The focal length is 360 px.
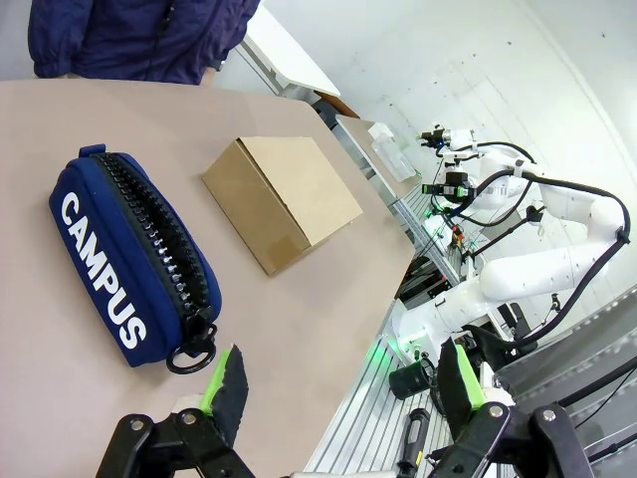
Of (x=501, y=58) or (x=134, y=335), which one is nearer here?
(x=134, y=335)

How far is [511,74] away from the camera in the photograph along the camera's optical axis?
273.8cm

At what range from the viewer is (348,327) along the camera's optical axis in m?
0.60

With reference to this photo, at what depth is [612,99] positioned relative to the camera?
85.98 inches

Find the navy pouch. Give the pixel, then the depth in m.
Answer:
(130, 261), 0.263 m

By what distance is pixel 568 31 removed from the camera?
6.952 ft

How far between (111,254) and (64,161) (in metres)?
0.17

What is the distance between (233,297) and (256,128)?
0.43 m

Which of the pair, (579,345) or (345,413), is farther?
(579,345)

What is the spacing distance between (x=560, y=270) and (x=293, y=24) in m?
2.18

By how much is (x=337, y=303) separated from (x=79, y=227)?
0.43 m

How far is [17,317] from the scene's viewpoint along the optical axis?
224mm

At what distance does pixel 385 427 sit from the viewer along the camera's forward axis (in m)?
0.74

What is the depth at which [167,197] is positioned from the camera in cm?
44.3

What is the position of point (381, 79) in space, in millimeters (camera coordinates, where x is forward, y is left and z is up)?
(3180, -602, 1583)

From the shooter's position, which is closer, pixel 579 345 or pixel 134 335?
pixel 134 335

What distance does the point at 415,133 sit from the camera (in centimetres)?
324.5

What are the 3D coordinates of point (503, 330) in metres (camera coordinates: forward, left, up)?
(1.918, -1.098, -0.510)
